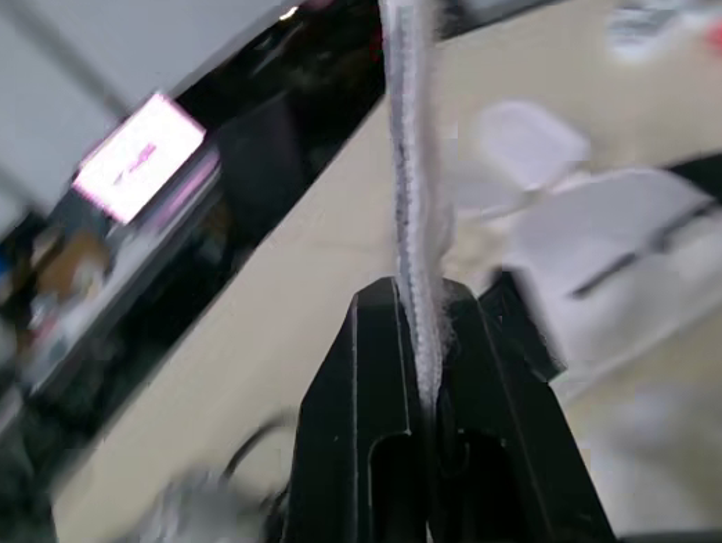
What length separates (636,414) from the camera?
0.248 metres

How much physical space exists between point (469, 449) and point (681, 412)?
22.3cm

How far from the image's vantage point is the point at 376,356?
0.068m

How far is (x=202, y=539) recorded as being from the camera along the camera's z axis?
0.276 m

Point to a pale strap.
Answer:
(411, 125)

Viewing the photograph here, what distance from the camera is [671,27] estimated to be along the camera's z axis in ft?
1.411

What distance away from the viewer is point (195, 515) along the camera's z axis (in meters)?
0.283

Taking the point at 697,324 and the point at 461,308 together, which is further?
the point at 697,324

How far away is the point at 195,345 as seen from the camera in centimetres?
68.3

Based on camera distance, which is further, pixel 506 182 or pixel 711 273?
pixel 506 182

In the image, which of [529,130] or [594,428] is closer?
[594,428]

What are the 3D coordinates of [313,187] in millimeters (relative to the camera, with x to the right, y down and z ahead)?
(-68, -120, 772)

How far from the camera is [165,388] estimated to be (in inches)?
25.76

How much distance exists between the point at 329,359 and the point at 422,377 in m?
0.012

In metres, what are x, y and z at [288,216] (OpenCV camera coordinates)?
(-0.101, -0.077, 0.762)

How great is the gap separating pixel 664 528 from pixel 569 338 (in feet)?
0.283

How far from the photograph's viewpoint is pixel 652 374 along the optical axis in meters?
0.255

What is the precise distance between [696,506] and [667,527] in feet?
0.046
